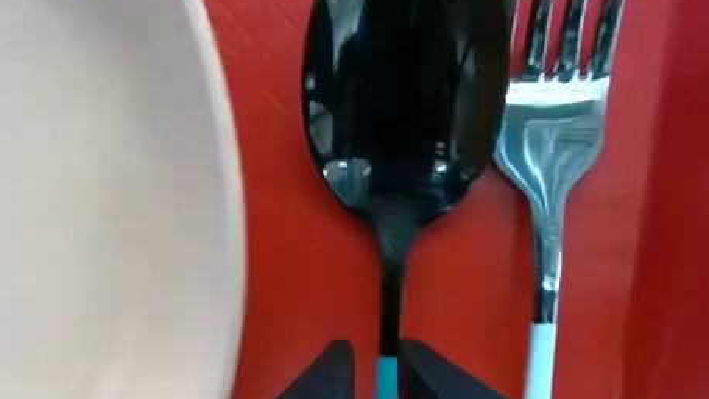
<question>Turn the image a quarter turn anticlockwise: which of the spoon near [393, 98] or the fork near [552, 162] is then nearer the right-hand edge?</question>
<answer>the fork</answer>
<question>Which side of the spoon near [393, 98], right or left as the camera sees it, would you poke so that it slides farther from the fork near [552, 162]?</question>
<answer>right</answer>
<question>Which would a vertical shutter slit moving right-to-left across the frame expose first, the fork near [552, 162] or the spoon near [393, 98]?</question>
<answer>the fork</answer>
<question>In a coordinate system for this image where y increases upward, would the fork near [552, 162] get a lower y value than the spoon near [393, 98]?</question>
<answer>yes</answer>
